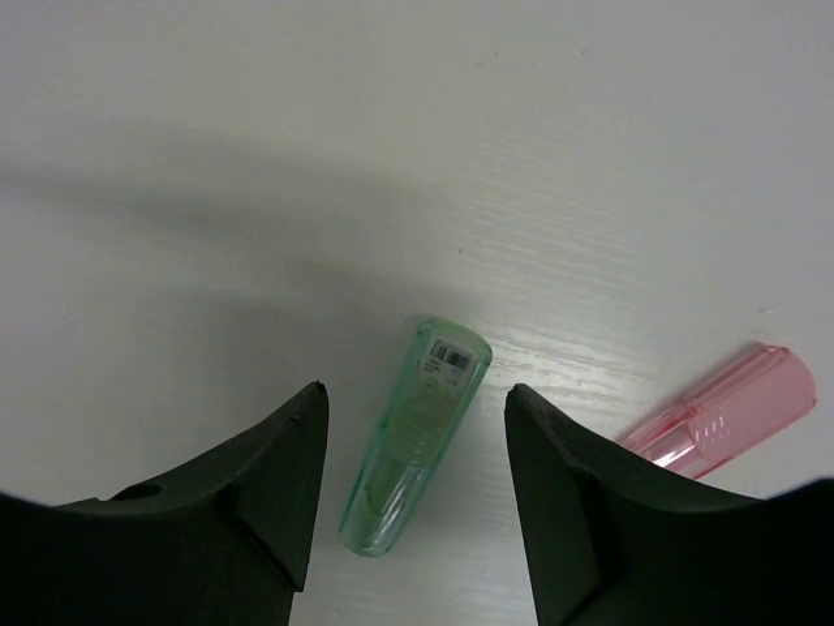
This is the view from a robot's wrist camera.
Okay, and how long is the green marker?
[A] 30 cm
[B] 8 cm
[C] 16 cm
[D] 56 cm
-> [B]
